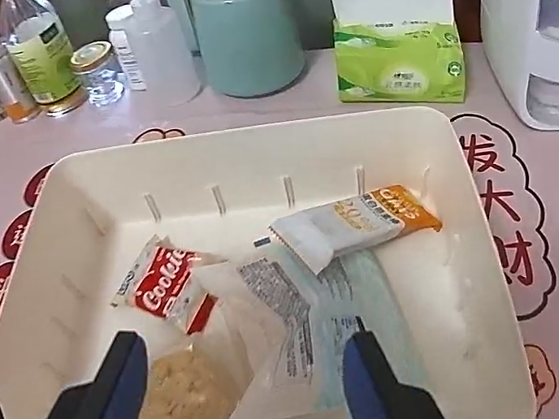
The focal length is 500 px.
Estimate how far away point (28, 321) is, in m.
0.317
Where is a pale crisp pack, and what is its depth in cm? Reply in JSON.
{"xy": [178, 395], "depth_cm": 29.5}
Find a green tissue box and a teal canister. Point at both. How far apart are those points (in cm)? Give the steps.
Green tissue box: pixel (401, 65), depth ≈ 43.6 cm
Teal canister: pixel (247, 28), depth ≈ 46.3 cm
Difference across the image ≈ 15.1 cm
Depth difference = 46.3 - 43.6 = 2.7 cm
Total distance = √(difference across the image² + depth difference²) = √(15.1² + 2.7²) = 15.3 cm
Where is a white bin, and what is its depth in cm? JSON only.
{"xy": [243, 136], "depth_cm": 36.5}
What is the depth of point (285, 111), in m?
0.502
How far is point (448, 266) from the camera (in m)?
0.340
